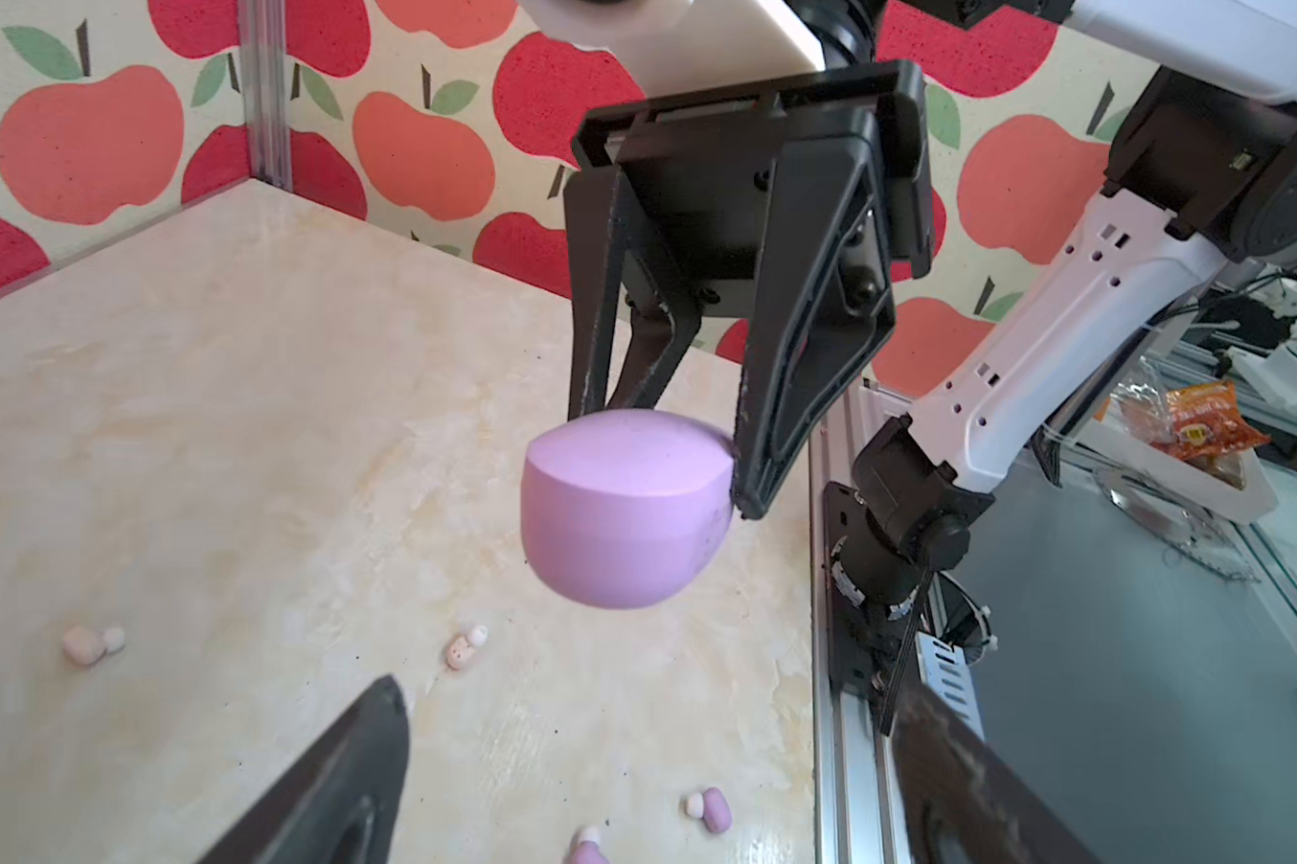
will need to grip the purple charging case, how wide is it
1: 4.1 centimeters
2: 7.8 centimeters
1: 4.1 centimeters
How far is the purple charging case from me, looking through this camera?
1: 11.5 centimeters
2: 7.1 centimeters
1: 11.5 centimeters
